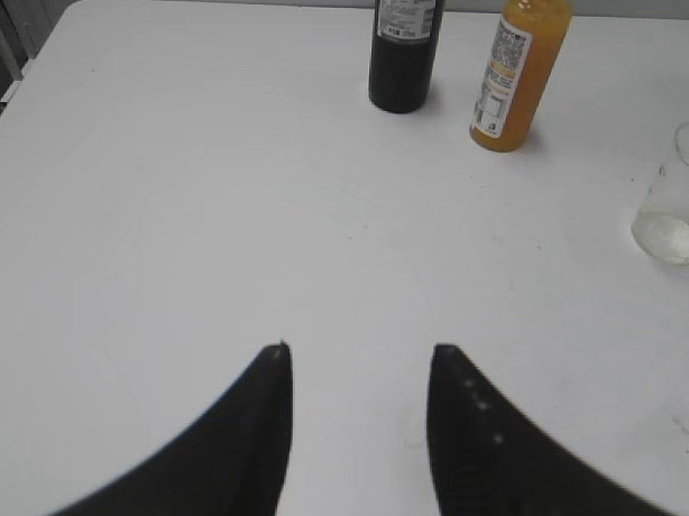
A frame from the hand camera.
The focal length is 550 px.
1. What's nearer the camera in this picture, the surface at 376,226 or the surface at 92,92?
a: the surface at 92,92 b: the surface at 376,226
b
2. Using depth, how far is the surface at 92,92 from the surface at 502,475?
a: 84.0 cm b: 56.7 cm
b
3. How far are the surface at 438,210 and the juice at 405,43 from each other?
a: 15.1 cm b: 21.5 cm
a
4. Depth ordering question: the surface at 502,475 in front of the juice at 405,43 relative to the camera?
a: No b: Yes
b
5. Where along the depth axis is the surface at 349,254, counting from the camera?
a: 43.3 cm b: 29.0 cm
a
